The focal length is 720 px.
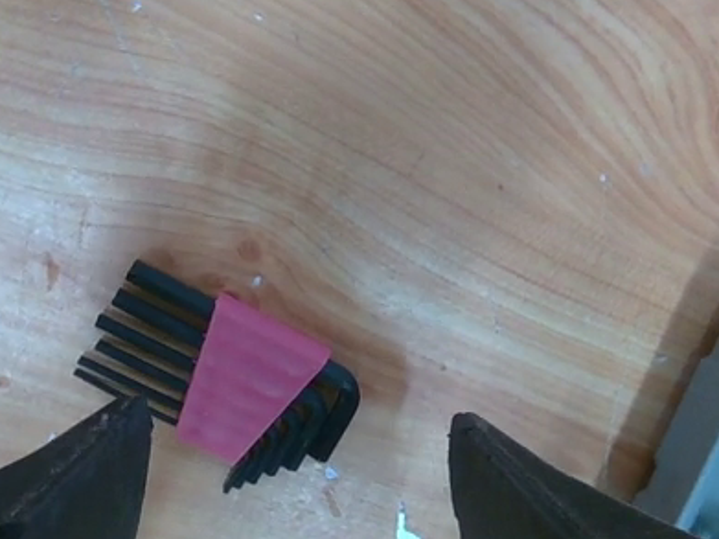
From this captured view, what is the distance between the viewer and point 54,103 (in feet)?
0.494

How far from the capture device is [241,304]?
16.1 centimetres

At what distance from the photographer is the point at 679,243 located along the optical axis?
0.606 ft

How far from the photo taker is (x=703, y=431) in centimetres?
17.2

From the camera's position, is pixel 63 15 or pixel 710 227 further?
pixel 710 227

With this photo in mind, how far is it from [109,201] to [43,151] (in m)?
0.017

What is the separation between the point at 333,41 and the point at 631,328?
0.101 m

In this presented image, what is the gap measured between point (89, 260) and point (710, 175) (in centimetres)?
14.9

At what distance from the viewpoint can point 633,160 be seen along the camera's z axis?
17.9 centimetres

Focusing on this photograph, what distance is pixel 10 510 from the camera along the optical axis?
0.273ft

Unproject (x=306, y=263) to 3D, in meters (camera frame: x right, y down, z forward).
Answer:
(-0.012, -0.001, 0.166)

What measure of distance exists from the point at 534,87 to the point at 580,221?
0.110ft

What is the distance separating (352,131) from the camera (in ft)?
0.539

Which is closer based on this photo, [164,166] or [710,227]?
[164,166]

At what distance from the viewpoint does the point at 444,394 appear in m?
0.177

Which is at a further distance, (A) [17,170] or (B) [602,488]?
(B) [602,488]

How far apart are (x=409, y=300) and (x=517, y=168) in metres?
0.040

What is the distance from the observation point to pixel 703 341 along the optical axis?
19.0 centimetres

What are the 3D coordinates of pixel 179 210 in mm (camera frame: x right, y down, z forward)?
(-40, -13, 159)

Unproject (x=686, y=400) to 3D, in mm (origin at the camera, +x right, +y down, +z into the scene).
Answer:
(81, 33, 182)
